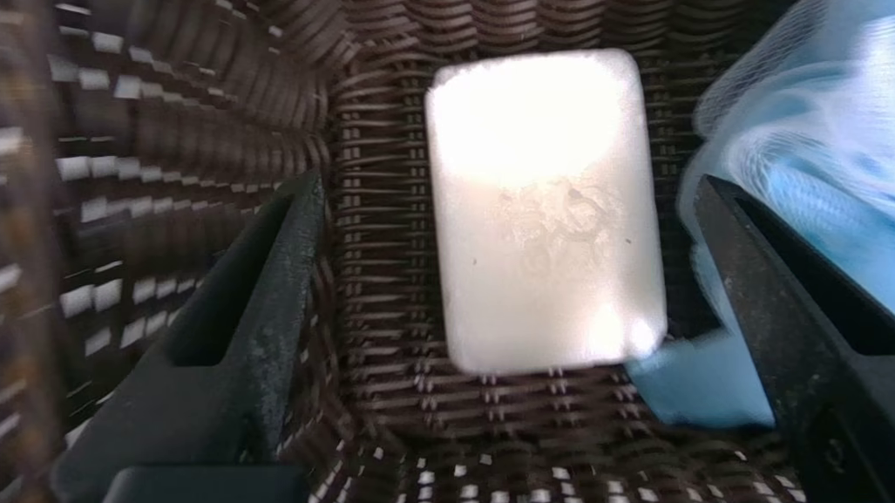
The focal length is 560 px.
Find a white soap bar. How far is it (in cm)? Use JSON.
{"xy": [542, 213], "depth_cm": 18.2}
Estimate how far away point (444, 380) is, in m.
0.19
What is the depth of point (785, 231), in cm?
10.5
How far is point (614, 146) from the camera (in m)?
0.18
